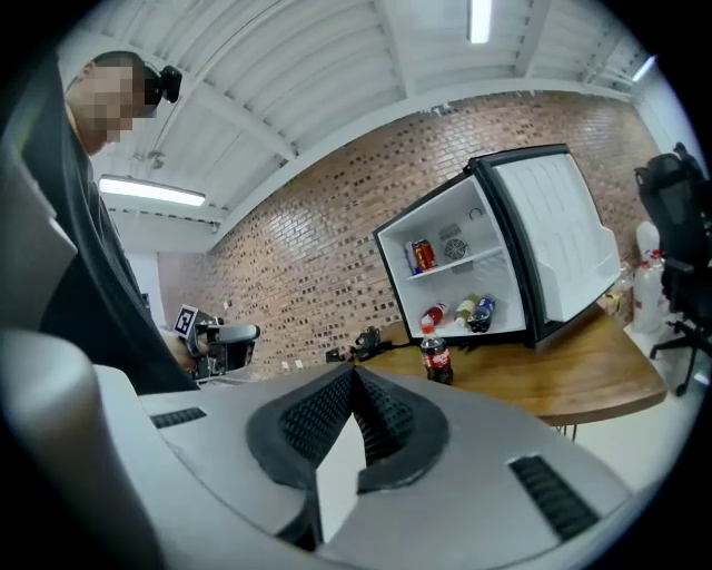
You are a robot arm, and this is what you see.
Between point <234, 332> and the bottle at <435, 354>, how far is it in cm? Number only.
41.9
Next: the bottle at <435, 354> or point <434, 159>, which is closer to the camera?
bottle at <435, 354>
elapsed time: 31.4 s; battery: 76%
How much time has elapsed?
31.4 s
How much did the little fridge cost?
The photo can't tell me that.
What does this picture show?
It shows a wide fisheye view from a gripper of an open mini fridge with drinks on a wooden table, with a person standing to the left.
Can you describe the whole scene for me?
A small fridge stands open on a wooden table in front of a brick wall, with drinks inside it and a bottle of dark soda on the table nearby. A person in dark clothing with a device strapped to their head stands on the left, and a black office chair is on the right. The grey and black gripper fills the bottom of the view.
